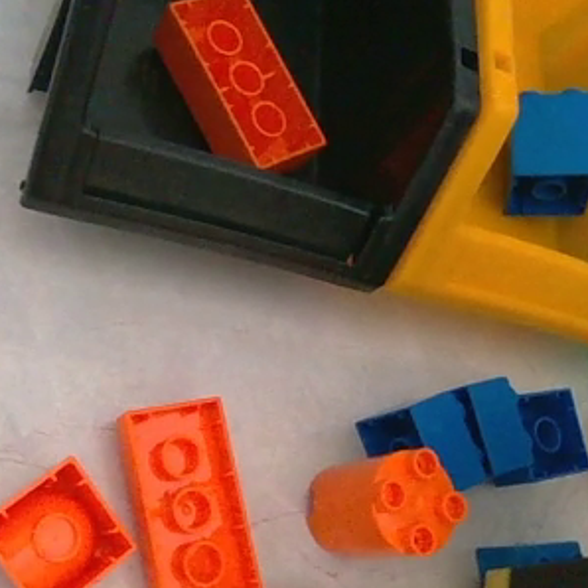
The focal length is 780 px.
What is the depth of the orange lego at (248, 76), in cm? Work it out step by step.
True size ~ 3.6 cm
Endpoints: (189, 109), (281, 59)
Apparent size = sqrt((281 - 189)**2 + (109 - 59)**2) = 105 px
Distance = focal length * true size / apparent size = 780 * 3.6 / 105 = 26.7 cm
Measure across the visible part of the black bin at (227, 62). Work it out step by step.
True size ~ 12.8 cm
Endpoints: (43, 47), (477, 84)
Apparent size = sqrt((477 - 43)**2 + (84 - 47)**2) = 436 px
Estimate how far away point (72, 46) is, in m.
0.192
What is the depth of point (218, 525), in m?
0.235
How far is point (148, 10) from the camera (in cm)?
28.1
